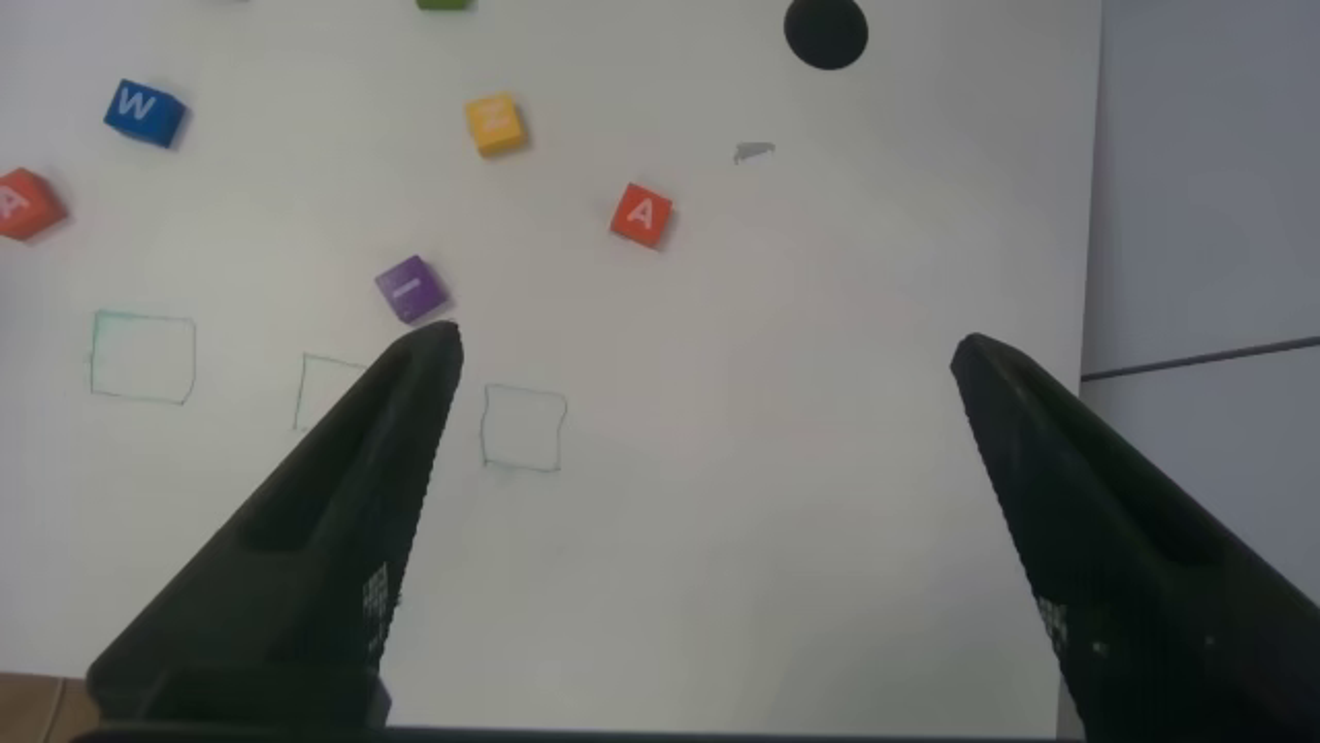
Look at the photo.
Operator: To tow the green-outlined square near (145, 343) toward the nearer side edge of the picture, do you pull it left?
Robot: yes
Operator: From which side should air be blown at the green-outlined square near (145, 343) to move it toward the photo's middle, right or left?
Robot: left
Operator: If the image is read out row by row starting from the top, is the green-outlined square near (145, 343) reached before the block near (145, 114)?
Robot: no
